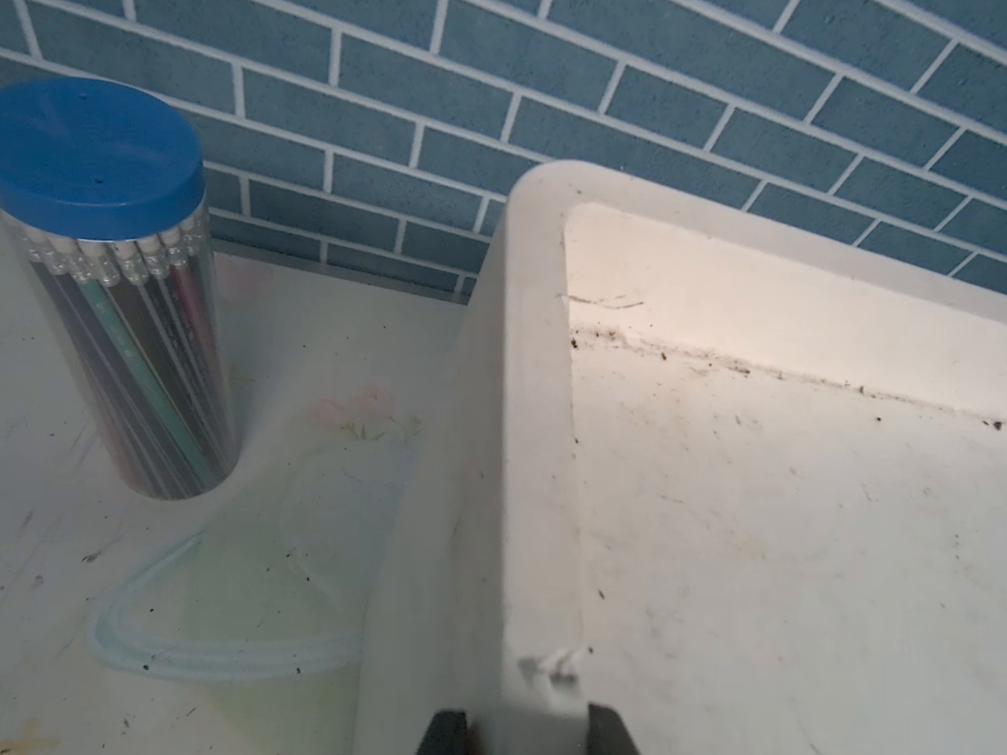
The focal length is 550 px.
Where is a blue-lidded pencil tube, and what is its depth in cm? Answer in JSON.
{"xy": [86, 154], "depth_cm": 19.0}
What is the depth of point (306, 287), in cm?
44.3
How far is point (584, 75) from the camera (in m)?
0.376
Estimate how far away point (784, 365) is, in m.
0.186
